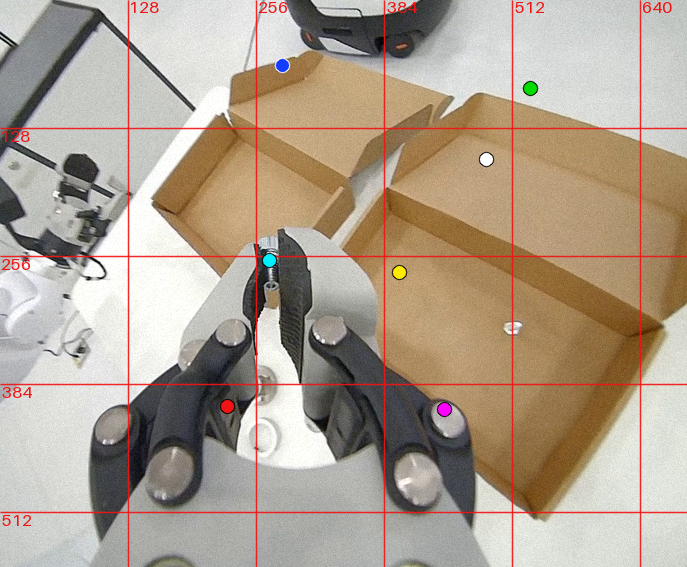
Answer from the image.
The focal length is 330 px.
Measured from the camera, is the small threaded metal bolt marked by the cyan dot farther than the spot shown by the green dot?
no
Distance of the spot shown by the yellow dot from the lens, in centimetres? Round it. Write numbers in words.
forty-seven centimetres
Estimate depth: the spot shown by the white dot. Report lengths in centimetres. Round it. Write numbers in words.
forty-eight centimetres
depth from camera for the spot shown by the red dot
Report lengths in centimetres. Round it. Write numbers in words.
eight centimetres
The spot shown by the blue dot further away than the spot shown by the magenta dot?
yes
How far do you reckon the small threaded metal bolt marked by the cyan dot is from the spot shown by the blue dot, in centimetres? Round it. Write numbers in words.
sixty-five centimetres
